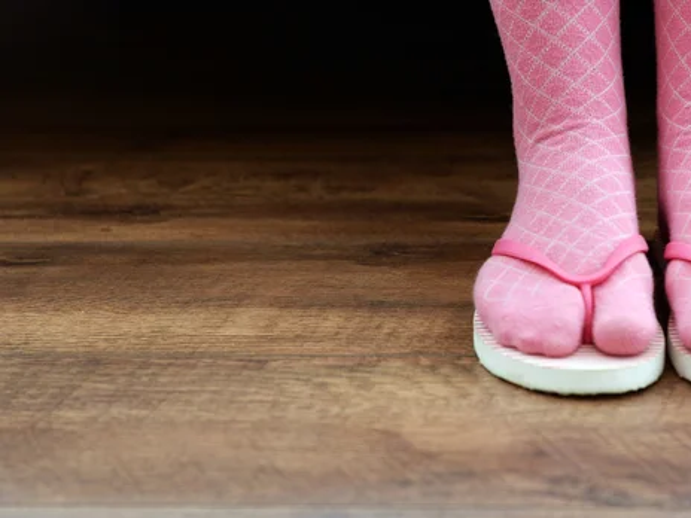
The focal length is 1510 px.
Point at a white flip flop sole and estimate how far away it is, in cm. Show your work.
Pixel: (571, 368)
Endpoints: (478, 359), (660, 375)
Size in the image = √((660 − 478)² + (375 − 359)²) = 183 px
True size ≈ 9.4 cm
Distance = focal length × true size ÷ size in the image = 1510 × 9.4 ÷ 183 = 77.6 cm
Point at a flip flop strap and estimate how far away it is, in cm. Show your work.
Pixel: (572, 279)
Endpoints: (492, 253), (647, 250)
Size in the image = √((647 − 492)² + (253 − 250)²) = 155 px
True size ≈ 8.4 cm
Distance = focal length × true size ÷ size in the image = 1510 × 8.4 ÷ 155 = 81.8 cm
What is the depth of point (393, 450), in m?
0.740
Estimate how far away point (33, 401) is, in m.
0.790
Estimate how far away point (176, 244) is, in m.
1.000
